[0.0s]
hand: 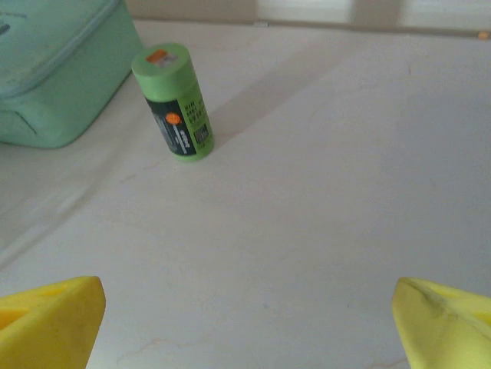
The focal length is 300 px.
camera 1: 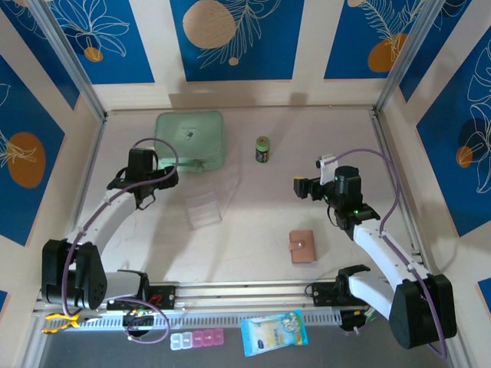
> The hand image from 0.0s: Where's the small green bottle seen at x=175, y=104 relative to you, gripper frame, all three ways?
63 mm to the left, 17 mm up, 194 mm forward
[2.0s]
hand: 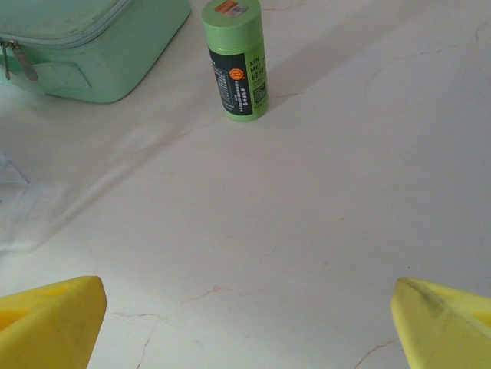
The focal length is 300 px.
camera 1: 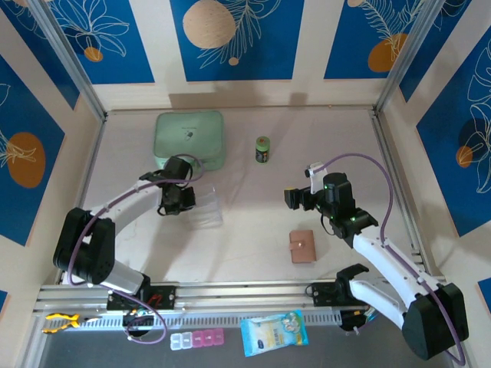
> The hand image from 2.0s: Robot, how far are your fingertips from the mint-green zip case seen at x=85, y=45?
About 315 mm
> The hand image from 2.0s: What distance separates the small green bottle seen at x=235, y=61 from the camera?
About 258 mm
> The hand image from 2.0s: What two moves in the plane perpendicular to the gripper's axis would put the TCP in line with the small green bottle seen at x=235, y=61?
11 mm to the left, 50 mm up
